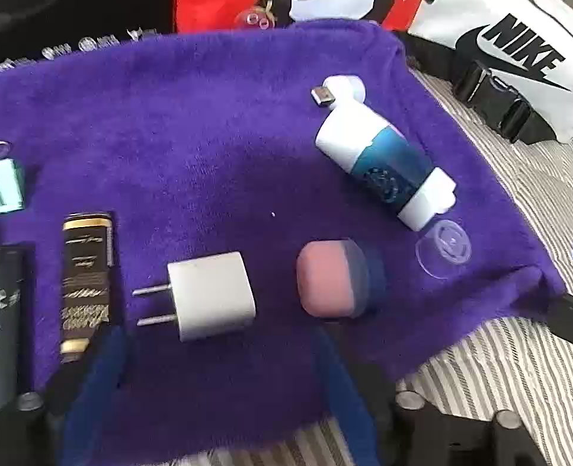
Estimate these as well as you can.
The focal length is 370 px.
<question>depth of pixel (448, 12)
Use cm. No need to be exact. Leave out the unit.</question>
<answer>29</answer>
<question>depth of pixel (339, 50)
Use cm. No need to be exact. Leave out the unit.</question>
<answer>24</answer>
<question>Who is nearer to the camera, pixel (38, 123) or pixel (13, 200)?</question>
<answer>pixel (13, 200)</answer>
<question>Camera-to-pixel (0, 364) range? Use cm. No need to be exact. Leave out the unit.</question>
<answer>10</answer>
